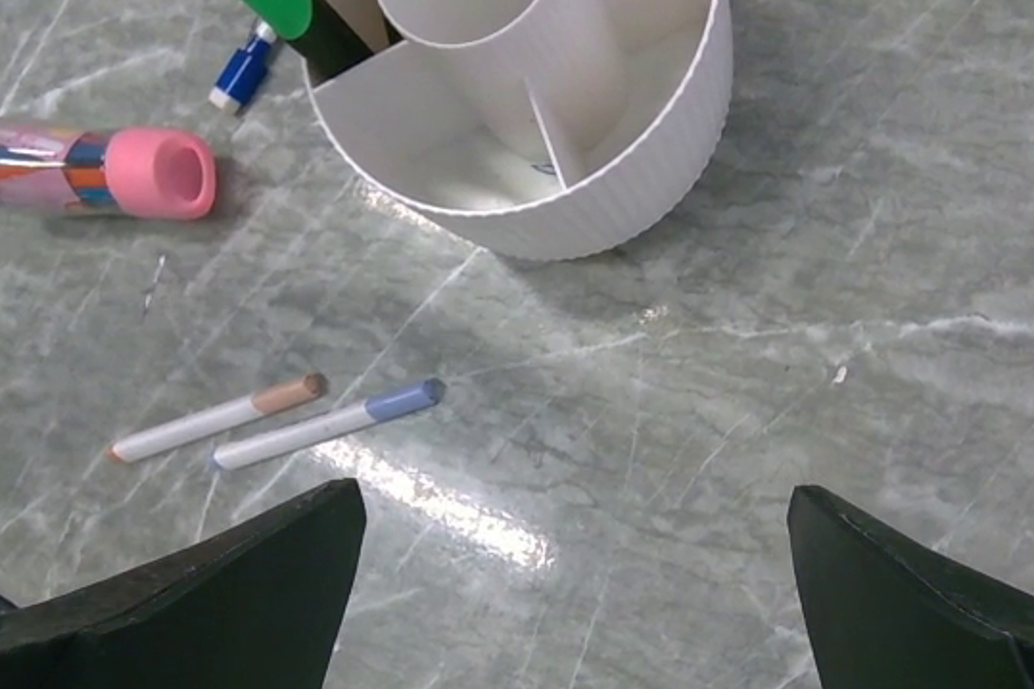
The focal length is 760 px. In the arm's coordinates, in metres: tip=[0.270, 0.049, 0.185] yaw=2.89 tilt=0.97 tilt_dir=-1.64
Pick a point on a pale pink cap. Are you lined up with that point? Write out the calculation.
Pale pink cap: at (158, 169)
Where the gripper would land if lowered straight down: (696, 479)
Error right in the image ≈ -0.243 m
Error up in the image ≈ 0.144 m
Image right, in the arm's axes = (cos(yaw), sin(yaw)) = (cos(2.89), sin(2.89)) = (-0.969, 0.249)
Image up, in the arm's axes = (-sin(yaw), cos(yaw)) = (-0.249, -0.969)
Move = error right · image right + error up · image up = -0.243 · (-0.969, 0.249) + 0.144 · (-0.249, -0.969) = (0.200, -0.200) m
Target = tip + move = (0.270, 0.049) + (0.200, -0.200) = (0.470, -0.151) m
Length of the move = √(0.200² + (-0.200)²) = 0.283 m
Lined up (within 0.02 m)? 0.283 ≥ 0.02, so no
